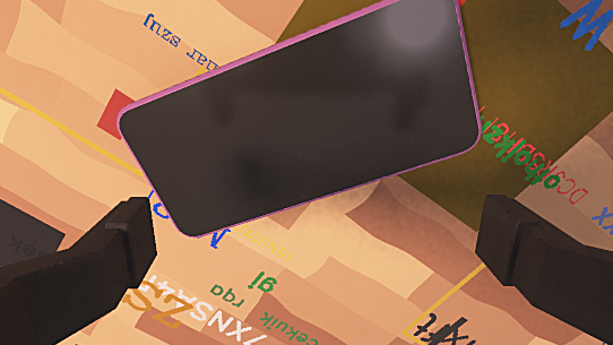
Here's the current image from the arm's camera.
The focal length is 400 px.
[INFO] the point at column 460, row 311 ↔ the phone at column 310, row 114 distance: 15 cm
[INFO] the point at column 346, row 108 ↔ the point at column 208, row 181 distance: 8 cm
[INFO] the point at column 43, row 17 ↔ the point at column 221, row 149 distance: 10 cm
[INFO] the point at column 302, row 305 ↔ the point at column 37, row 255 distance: 16 cm
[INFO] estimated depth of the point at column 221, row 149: 19 cm
